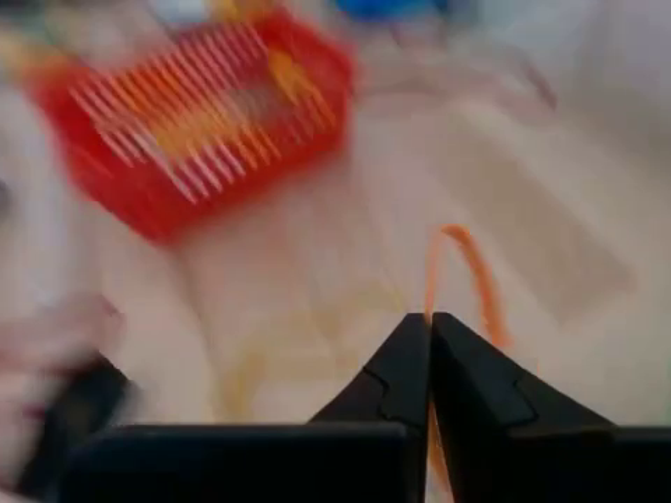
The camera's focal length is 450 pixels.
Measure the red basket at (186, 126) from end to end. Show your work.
Real size ~ 15.1 cm
Edge pixels: (73, 177), (332, 47)
Size in pixels = sqrt((332 - 73)**2 + (177 - 47)**2) = 290 px
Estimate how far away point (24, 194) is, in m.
0.290
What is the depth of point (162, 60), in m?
0.277
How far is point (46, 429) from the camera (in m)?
0.178
